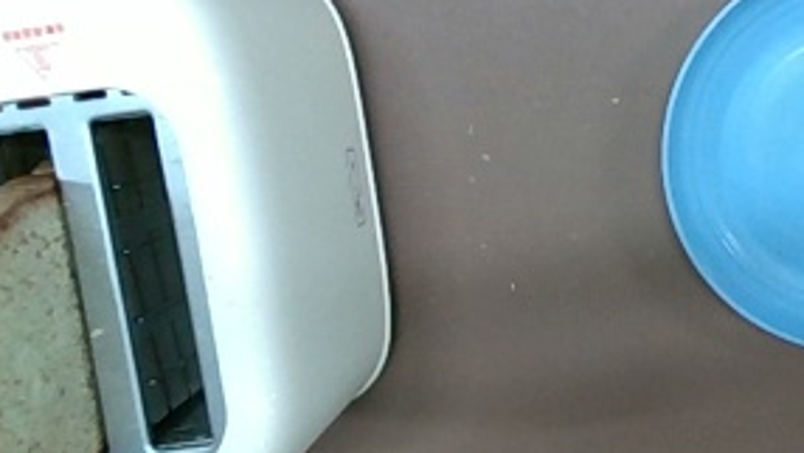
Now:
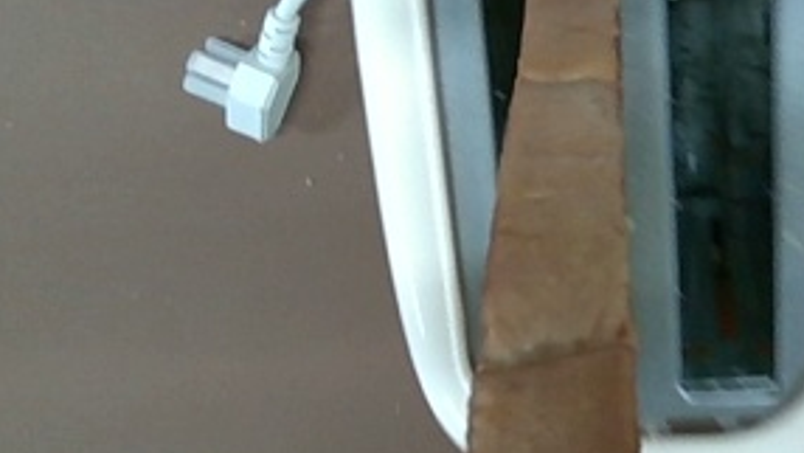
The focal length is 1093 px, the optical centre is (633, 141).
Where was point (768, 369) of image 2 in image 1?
[209, 429]
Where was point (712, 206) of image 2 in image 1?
[168, 326]
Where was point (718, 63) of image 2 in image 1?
[153, 225]
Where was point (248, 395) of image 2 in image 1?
out of view
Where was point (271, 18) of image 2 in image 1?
out of view
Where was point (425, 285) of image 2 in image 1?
out of view
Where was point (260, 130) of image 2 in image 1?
out of view
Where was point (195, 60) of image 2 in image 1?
out of view
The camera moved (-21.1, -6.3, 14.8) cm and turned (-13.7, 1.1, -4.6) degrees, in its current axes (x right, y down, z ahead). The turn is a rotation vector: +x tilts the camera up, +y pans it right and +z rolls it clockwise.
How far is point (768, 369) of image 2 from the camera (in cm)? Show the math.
In image 1: (209, 429)
Lens distortion: small
Corrected for the turn = (209, 429) rotated by (13.7, -1.1, 4.6) degrees = (187, 128)
Parallax in x = 187 − 768 = -581 px
Pixels from centre = 187 − 633 = -446 px
Depth = (focal length × move right − pixels from centre × move ahead) / parallax = (1093 × (-21.1) − (-446) × 14.8) / (-581) = (-23062.3 − (-6600.8)) / (-581) = -16461.5 / (-581) = 28.3 cm
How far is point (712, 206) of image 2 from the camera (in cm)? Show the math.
In image 1: (168, 326)
Lens distortion: small
Corrected for the turn = (168, 326) rotated by (13.7, -1.1, 4.6) degrees = (144, 25)
Parallax in x = 144 − 712 = -568 px
Pixels from centre = 144 − 633 = -489 px
Depth = (focal length × move right − pixels from centre × move ahead) / parallax = (1093 × (-21.1) − (-489) × 14.8) / (-568) = (-23062.3 − (-7237.2)) / (-568) = -15825.1 / (-568) = 27.9 cm
